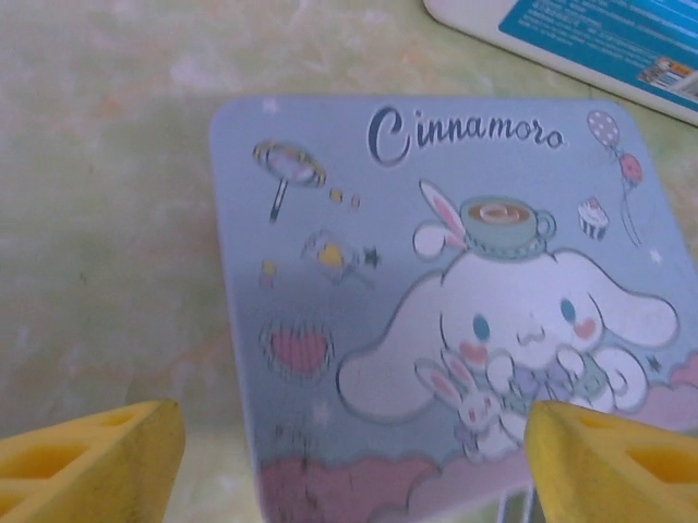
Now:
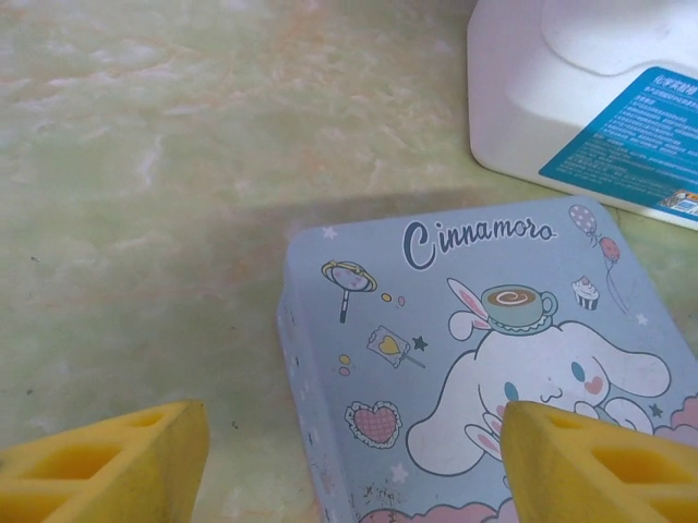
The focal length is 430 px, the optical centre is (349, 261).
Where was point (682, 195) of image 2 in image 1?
[664, 65]
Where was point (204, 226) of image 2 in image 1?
[66, 50]
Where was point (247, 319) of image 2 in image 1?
[112, 163]
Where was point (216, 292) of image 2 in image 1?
[75, 129]
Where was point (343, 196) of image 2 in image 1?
[253, 35]
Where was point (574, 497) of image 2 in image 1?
on the gripper
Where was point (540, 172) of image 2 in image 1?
[500, 28]
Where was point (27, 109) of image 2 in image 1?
out of view
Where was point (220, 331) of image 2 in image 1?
[77, 174]
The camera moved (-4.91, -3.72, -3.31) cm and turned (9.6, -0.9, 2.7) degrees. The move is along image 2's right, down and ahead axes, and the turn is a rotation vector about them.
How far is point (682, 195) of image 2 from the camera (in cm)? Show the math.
Same point in image 1: (664, 65)
Lens distortion: small
Without the rotation = (664, 65) rotated by (-9.6, 0.9, -2.7) degrees = (647, 131)
Disparity in y = 131 − 195 = -64 px
Pixels from centre = 131 − 261 = -130 px
Depth = (focal length × move down − pixels from centre × move ahead) ÷ disparity = (430 × (-3.72) − (-130) × (-3.31)) ÷ (-64) = (-1599.6 − 430.3) ÷ (-64) = -2029.9 ÷ (-64) = 31.7 cm
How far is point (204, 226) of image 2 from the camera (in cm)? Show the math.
Same point in image 1: (66, 50)
Lens distortion: small
Without the rotation = (66, 50) rotated by (-9.6, 0.9, -2.7) degrees = (85, 147)
Disparity in x = 85 − 204 = -119 px
Pixels from centre = 85 − 349 = -264 px
Depth = (focal length × move right − pixels from centre × move ahead) ÷ disparity = (430 × (-4.91) − (-264) × (-3.31)) ÷ (-119) = (-2111.3 − 873.84) ÷ (-119) = -2985.14 ÷ (-119) = 25.1 cm
